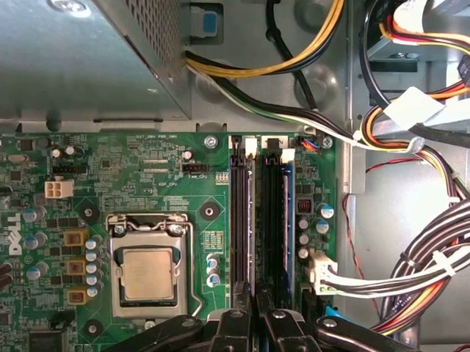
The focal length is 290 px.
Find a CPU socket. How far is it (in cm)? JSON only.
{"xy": [149, 276], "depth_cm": 17.8}
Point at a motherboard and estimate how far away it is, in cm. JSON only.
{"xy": [133, 231], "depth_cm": 17.9}
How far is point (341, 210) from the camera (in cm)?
19.6
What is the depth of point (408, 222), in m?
0.205
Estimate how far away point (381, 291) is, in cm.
14.2
